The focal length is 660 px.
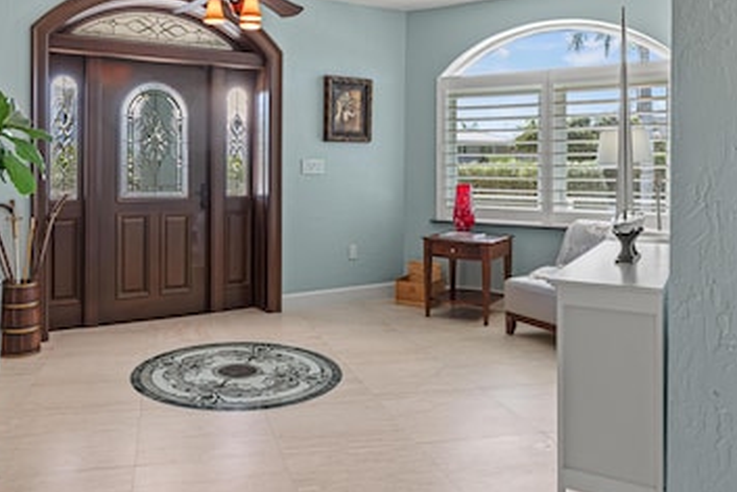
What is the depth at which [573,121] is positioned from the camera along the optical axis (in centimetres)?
544

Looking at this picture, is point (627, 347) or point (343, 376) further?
point (343, 376)

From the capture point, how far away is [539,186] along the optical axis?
221 inches

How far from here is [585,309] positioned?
2407 mm

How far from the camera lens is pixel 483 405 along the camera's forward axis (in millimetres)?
3567

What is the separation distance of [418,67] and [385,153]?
84cm

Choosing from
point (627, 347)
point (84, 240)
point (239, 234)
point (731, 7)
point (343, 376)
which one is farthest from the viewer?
point (239, 234)

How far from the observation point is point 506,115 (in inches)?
225

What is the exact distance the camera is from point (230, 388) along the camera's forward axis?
12.0ft

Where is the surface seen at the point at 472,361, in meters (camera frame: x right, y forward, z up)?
(0.62, 4.30, -0.70)

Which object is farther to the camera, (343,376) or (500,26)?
(500,26)

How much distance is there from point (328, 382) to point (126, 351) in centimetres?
143

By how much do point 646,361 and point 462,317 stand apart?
3.13 meters

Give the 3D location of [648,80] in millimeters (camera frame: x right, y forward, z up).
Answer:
(2011, 5010, 1227)

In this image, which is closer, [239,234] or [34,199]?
[34,199]

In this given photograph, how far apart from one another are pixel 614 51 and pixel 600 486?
3.80 m

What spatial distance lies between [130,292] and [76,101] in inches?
59.6

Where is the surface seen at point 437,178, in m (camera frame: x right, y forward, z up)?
(0.60, 6.05, 0.63)

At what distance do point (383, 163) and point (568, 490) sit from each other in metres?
3.77

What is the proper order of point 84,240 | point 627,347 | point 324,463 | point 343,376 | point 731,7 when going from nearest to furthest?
point 731,7, point 627,347, point 324,463, point 343,376, point 84,240

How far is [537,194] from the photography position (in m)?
5.63

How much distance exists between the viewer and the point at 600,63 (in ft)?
17.4

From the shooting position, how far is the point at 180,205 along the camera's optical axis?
509 centimetres
